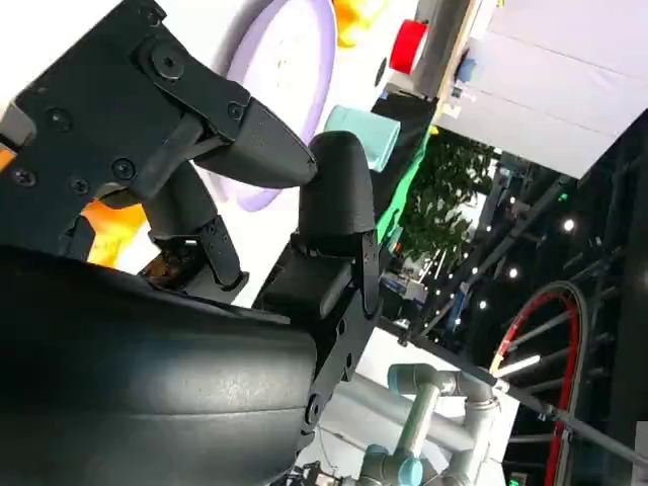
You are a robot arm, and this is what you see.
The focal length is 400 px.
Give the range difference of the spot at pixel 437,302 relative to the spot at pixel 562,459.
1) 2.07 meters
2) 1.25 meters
1
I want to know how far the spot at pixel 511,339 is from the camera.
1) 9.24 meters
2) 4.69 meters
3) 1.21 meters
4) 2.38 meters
2
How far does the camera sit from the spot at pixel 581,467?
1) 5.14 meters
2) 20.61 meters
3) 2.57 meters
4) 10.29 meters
3
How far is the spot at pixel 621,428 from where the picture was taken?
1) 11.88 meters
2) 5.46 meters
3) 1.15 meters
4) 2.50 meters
4
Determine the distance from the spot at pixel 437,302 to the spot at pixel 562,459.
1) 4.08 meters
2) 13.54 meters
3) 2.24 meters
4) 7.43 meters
3
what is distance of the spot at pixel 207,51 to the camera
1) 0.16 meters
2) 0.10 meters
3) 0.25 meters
3
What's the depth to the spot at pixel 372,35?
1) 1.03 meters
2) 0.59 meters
2
